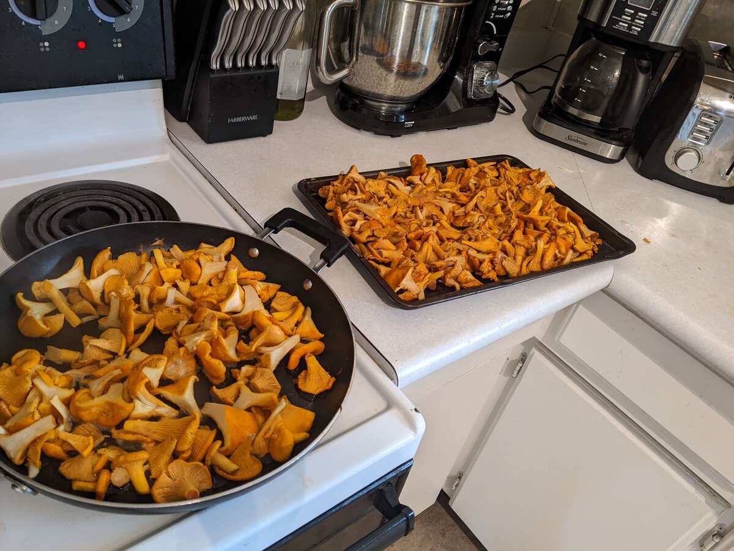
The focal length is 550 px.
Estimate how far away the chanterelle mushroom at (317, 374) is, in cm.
54.1
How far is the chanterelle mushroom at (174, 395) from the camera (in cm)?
48.4
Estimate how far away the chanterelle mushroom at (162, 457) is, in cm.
44.0
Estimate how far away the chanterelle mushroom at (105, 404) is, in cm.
45.9
